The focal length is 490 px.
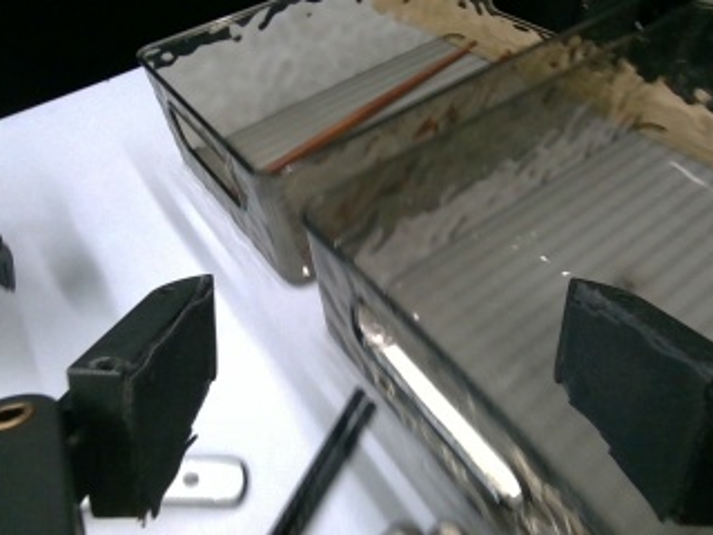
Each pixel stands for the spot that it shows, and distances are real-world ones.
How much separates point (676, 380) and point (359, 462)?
14.7cm

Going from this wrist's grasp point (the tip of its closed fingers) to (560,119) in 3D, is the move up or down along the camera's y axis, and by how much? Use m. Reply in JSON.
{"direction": "up", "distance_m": 0.085}

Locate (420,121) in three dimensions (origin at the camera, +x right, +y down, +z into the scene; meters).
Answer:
(0.030, -0.069, 0.229)

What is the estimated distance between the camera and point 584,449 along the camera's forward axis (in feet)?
0.634

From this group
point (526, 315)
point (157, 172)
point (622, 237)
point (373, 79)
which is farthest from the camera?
point (373, 79)

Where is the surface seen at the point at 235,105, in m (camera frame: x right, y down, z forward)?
(-0.085, -0.113, 0.336)

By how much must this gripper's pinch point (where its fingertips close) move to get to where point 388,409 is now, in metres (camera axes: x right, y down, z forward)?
(0.009, 0.054, 0.096)

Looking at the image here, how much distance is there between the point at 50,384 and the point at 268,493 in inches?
4.96

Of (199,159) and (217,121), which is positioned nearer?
(199,159)

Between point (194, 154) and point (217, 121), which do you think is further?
point (217, 121)

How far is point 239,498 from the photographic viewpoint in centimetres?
19.0

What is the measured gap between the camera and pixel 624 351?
0.079 m

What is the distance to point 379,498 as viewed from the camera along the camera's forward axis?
18.6cm

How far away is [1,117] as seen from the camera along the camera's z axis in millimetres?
442

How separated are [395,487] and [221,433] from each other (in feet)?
0.253

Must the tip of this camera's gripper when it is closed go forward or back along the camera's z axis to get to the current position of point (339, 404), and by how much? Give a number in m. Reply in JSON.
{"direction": "forward", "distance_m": 0.099}

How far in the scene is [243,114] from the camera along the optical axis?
1.129 feet

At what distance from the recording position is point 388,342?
175 millimetres

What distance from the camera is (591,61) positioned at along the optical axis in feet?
0.793

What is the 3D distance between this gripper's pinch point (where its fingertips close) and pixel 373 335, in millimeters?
69

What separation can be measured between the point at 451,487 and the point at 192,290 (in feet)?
0.479

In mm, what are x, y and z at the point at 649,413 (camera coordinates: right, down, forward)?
(44, 22, 74)

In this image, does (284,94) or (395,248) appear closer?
(395,248)

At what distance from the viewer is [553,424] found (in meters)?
0.200

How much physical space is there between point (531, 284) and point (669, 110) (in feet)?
0.525

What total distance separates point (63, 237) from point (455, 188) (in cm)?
24.0

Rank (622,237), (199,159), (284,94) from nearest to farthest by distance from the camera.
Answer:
(622,237)
(199,159)
(284,94)
